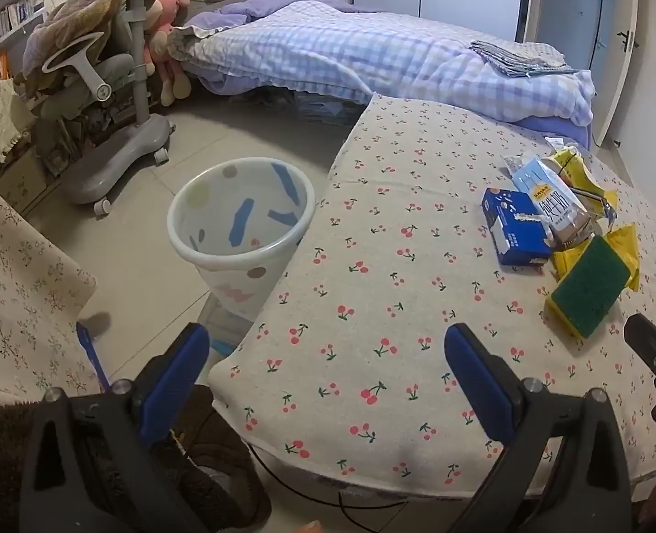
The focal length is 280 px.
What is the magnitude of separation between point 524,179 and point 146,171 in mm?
1184

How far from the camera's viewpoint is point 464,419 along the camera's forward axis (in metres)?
0.162

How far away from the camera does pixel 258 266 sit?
0.927ft

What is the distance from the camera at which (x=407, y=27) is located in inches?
26.94

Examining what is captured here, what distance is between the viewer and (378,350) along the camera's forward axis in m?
0.200

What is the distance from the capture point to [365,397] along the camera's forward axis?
0.588ft

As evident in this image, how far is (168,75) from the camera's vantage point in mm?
1080

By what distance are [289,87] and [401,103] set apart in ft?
1.581

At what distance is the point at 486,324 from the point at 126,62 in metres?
1.215

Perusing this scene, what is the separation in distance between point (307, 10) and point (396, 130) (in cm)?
119.0

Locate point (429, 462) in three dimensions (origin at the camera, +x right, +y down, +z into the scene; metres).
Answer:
(0.068, 0.133, 0.148)

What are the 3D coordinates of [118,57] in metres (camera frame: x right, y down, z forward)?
(-0.731, -0.706, 0.561)

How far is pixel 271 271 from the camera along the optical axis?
303 millimetres

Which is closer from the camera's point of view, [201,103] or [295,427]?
[295,427]

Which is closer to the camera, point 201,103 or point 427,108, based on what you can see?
point 427,108

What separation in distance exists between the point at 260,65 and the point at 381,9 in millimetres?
1511

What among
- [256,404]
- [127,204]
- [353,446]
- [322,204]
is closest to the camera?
[353,446]

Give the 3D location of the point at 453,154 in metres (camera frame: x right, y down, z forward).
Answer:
(0.181, -0.157, 0.354)

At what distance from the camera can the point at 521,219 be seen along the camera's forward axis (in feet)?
0.796

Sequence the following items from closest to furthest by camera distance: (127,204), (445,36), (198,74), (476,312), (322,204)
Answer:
(476,312), (322,204), (445,36), (127,204), (198,74)

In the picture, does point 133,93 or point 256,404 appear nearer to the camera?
point 256,404

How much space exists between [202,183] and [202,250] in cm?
10.1

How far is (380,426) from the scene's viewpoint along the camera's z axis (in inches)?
6.53
